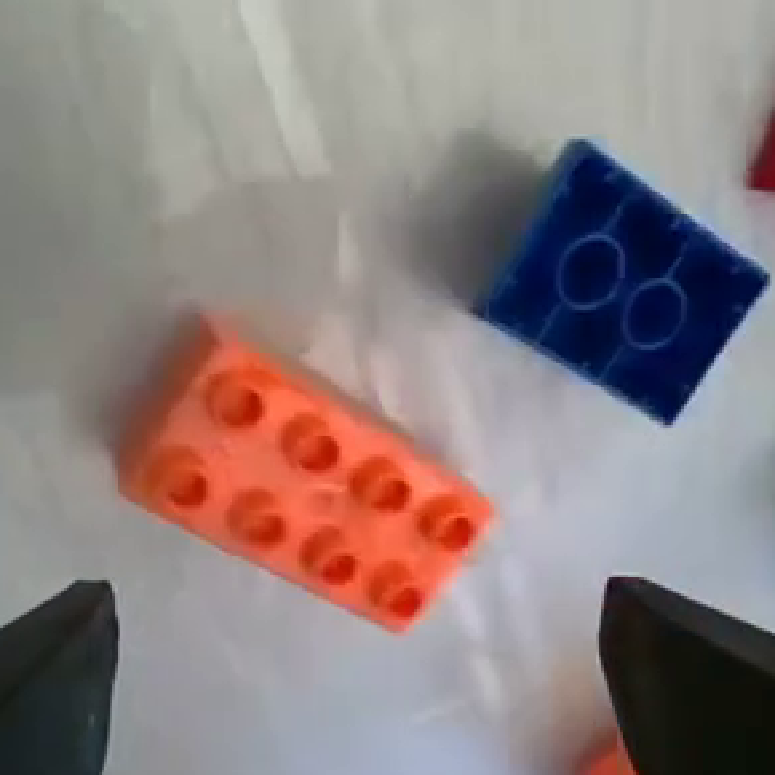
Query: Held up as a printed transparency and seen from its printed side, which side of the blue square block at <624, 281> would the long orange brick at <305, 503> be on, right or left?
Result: Left.
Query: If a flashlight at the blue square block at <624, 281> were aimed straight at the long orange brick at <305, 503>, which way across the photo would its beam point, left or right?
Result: Left.
